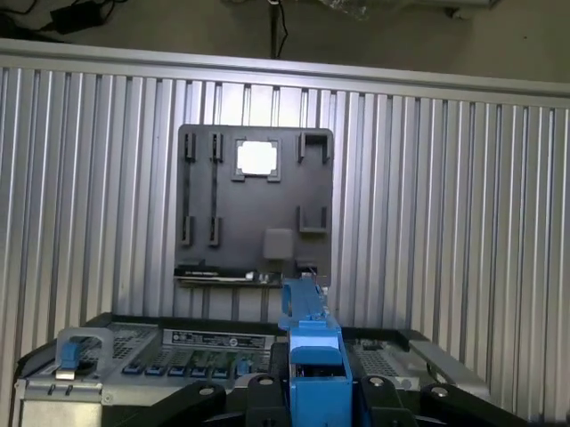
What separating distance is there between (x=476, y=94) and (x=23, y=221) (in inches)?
25.45

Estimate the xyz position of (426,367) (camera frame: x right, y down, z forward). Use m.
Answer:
(0.150, 0.160, 0.369)

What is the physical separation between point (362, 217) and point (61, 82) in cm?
44.1

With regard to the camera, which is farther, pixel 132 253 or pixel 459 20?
pixel 459 20

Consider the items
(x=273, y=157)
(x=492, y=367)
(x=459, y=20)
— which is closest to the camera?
(x=273, y=157)

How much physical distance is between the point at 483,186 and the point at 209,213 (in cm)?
38.2

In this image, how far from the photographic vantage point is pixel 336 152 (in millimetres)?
480

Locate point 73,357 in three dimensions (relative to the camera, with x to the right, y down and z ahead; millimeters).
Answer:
(-183, 121, 300)

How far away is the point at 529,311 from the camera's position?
489mm

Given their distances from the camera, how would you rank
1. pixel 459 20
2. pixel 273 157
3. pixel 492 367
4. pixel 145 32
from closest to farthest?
pixel 273 157, pixel 492 367, pixel 145 32, pixel 459 20

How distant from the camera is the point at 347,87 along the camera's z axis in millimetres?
484

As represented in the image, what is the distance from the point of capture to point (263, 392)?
91mm

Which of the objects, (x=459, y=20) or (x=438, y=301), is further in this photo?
(x=459, y=20)

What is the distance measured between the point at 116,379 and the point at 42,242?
257 millimetres

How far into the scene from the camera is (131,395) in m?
0.29

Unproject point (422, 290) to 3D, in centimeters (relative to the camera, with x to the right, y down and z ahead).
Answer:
(19.1, 10.1, 48.2)

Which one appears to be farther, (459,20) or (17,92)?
(459,20)

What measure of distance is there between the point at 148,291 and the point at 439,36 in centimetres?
147.8

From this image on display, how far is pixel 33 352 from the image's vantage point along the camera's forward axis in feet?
1.01

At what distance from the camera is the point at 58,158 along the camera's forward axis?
45.8 centimetres

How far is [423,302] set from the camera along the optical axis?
1.580ft

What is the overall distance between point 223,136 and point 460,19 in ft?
4.64

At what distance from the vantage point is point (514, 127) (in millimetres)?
499
